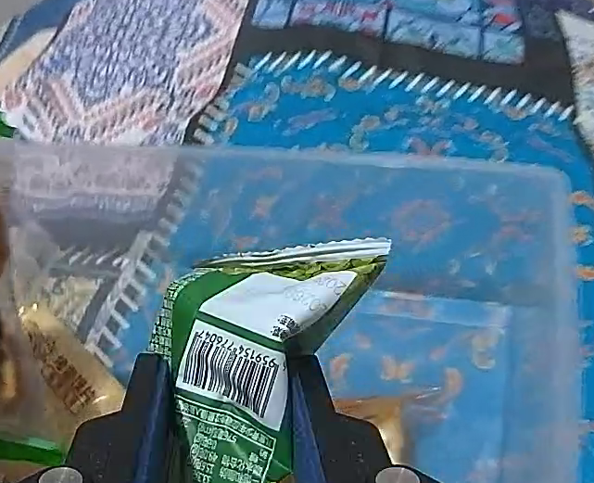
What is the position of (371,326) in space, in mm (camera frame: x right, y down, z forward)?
(31, 35, 235)

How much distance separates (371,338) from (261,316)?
12.5 centimetres

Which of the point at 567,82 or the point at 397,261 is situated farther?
the point at 567,82

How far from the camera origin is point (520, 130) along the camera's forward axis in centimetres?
31.1

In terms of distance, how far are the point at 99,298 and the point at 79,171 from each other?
9.9 cm

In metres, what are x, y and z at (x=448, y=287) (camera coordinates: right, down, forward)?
(0.065, 0.020, 0.240)

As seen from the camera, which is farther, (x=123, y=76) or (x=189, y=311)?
(x=123, y=76)

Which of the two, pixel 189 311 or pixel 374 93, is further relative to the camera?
pixel 374 93

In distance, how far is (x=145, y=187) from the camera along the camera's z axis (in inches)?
12.15

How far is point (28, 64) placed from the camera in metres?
0.399

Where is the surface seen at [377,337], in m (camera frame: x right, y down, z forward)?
(0.033, 0.039, 0.231)

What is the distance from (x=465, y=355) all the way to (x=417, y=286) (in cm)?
3.8

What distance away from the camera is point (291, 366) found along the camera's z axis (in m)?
0.110

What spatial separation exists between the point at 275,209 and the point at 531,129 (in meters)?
0.160

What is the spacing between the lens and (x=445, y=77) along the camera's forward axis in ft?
1.135

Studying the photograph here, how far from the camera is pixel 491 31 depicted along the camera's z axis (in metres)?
0.365

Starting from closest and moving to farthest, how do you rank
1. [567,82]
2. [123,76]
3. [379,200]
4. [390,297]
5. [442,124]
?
[390,297] → [379,200] → [442,124] → [567,82] → [123,76]

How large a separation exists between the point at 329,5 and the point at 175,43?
0.365 feet

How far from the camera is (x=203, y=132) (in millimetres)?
321

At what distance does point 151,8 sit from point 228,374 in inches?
14.27

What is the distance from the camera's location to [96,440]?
8.8 centimetres

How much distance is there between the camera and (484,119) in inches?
12.54

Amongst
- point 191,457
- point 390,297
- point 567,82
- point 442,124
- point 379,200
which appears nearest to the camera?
point 191,457
